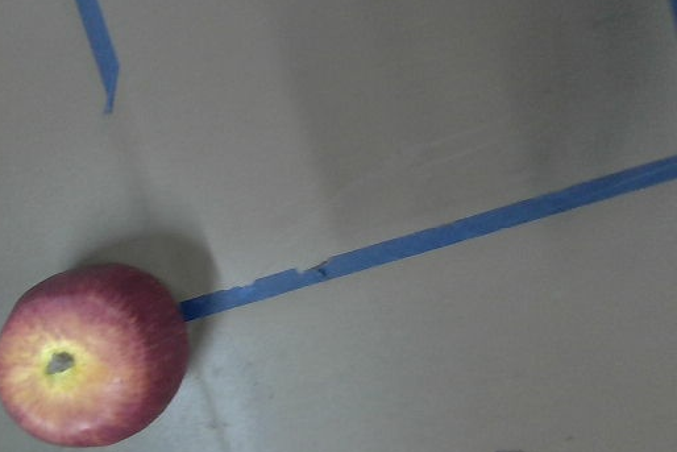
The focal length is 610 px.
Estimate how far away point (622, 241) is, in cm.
26.4
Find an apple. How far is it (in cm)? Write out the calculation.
Location: (90, 357)
Edges: (62, 272), (118, 440)
Size in pixels = sqrt((118 - 62)^2 + (440 - 272)^2) = 177 px
Real size: about 6.9 cm
Depth = focal length * real size / size in pixels = 610 * 6.9 / 177 = 23.8 cm
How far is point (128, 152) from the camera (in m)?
0.277
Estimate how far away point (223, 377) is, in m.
0.289
